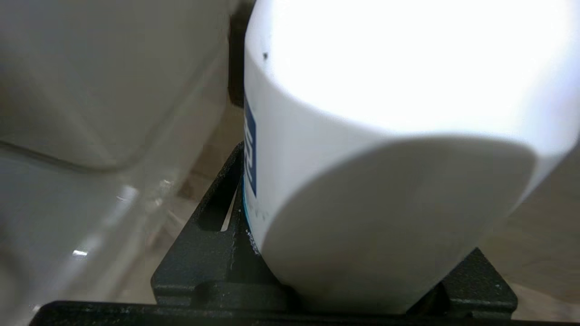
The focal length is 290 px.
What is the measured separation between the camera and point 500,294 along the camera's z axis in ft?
0.23

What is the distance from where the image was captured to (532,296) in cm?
52.7

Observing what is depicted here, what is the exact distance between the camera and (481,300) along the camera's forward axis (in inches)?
2.71

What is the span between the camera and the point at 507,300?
0.07 meters

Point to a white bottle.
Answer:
(385, 149)

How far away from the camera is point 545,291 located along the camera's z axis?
20.32 inches

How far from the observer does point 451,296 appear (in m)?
0.07

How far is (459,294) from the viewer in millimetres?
70

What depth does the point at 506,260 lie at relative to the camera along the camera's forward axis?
1.560ft
